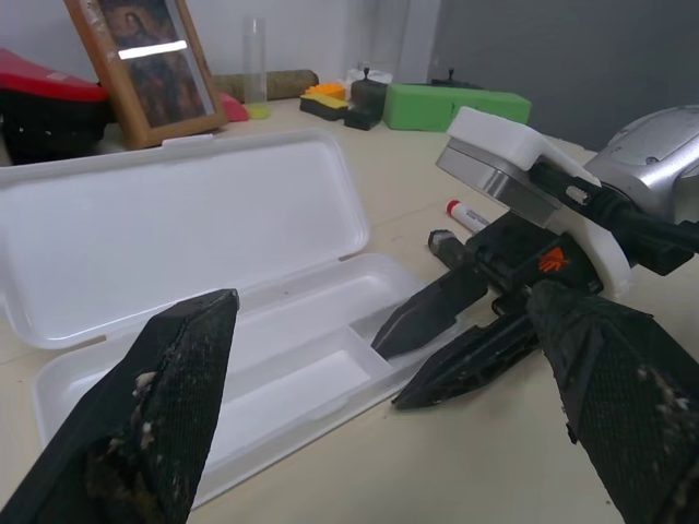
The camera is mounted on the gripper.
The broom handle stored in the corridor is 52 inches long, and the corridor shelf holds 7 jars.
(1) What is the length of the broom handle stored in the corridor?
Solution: 52 inches
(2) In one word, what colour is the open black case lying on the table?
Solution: White
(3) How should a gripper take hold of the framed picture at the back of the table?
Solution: It should grasp the wooden frame gently by its edges and avoid pressing on the shiny front surface.
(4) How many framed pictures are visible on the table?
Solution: There is one framed picture on the table.
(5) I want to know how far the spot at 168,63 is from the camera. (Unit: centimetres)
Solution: 49.3 centimeters
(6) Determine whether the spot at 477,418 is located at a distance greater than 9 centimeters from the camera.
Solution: yes
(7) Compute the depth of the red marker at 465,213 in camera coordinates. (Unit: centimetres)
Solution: 38.3 centimeters
